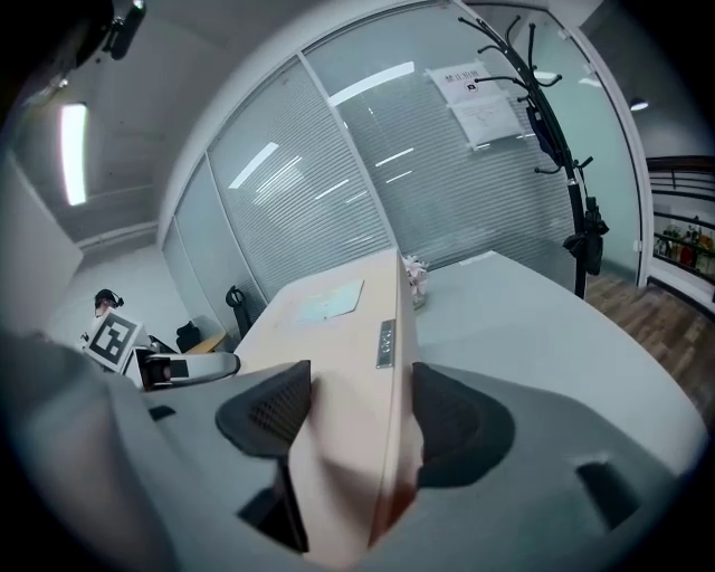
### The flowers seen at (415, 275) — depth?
0.446 meters

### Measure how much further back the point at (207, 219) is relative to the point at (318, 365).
1.078 meters

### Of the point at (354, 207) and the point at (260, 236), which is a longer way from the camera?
the point at (260, 236)

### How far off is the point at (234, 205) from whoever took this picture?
1.043 meters

